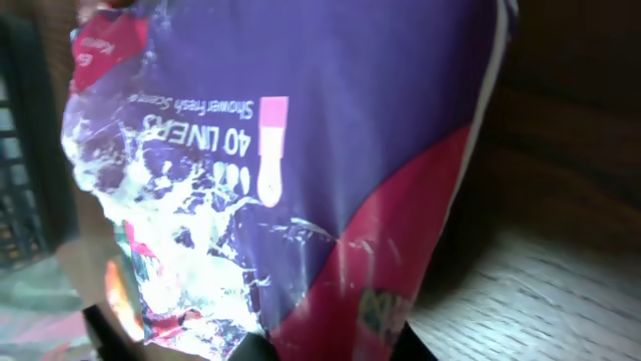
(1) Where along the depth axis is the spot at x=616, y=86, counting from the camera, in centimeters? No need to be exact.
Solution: About 7 cm
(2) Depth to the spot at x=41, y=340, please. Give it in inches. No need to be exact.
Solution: About 32 in
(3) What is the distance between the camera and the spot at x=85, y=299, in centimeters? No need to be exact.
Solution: About 60 cm
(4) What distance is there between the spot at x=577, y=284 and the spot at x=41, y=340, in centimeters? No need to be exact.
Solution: About 112 cm
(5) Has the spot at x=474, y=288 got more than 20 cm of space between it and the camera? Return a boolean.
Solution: False
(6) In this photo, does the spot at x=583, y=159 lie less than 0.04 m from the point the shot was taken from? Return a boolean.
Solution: False
